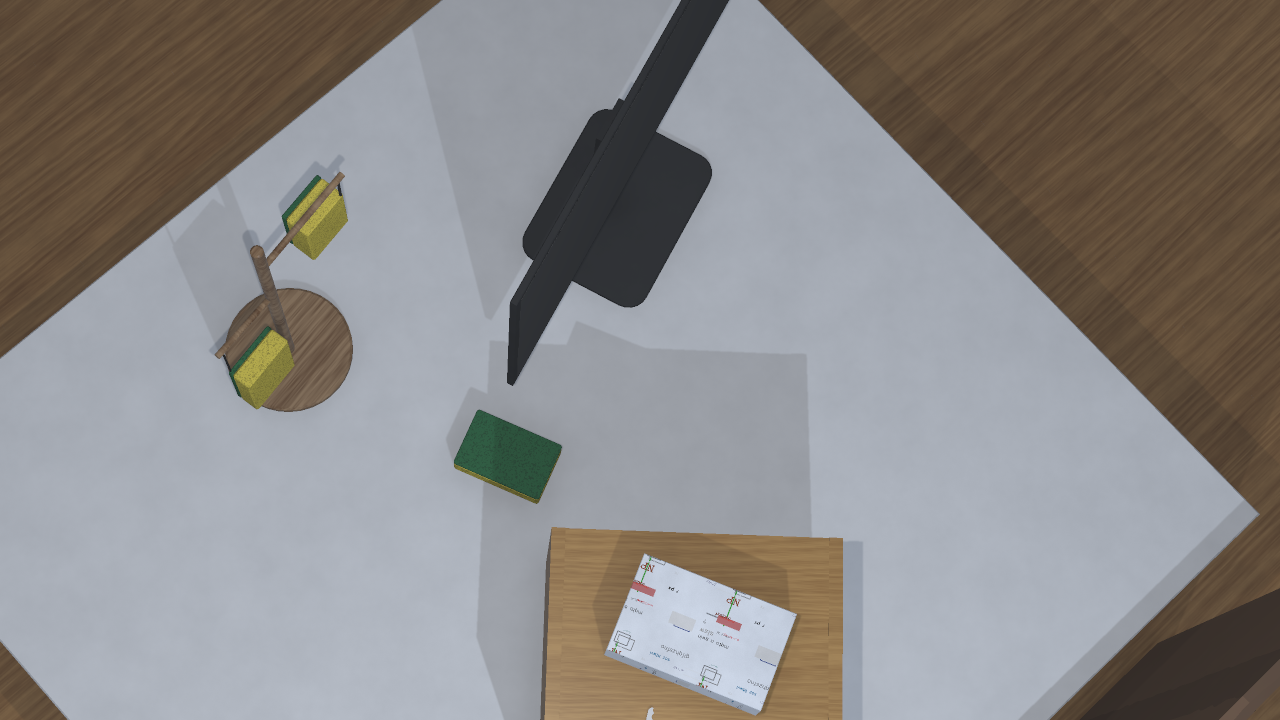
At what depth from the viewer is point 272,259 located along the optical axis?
7.901 ft

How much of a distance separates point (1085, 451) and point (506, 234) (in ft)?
2.485

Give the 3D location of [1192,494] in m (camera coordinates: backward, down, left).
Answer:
(-2.772, 0.164, -0.674)

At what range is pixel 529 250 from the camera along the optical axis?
9.133 ft

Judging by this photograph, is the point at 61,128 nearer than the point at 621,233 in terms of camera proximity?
No

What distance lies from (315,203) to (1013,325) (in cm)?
90.5

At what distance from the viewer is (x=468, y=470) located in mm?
2695

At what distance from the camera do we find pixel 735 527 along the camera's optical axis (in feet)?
8.940

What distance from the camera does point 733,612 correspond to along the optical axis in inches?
94.77

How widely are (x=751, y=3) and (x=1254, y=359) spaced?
115.5cm

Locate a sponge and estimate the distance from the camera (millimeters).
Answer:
[262,367], 2570 millimeters

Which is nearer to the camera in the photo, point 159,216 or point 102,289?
point 102,289

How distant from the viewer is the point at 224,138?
3.548 metres

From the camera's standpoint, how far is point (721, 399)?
276.3 centimetres

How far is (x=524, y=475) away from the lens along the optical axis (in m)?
2.690

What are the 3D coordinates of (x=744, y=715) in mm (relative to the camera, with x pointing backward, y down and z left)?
(-2432, 381, -112)

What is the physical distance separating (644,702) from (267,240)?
2.529 ft
